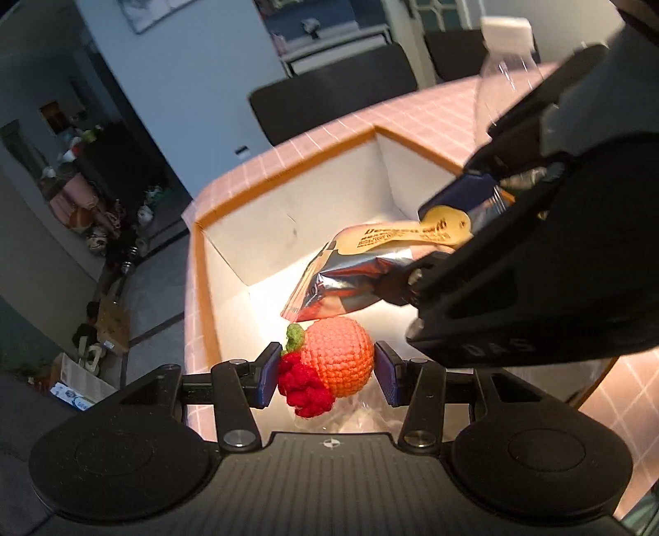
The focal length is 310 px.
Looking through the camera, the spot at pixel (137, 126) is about 2.813 m away.
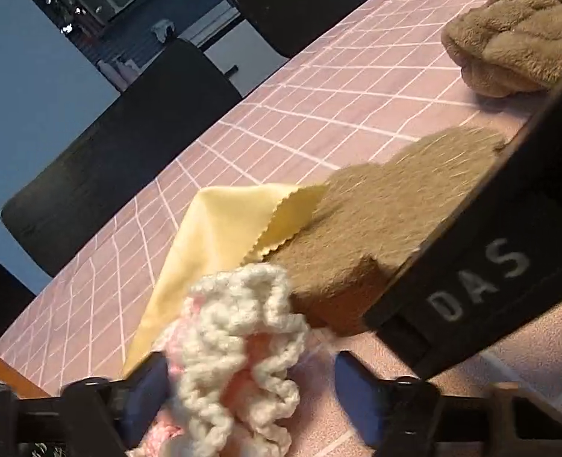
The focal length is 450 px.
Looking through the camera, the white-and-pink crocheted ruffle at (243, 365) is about 0.137 m away.
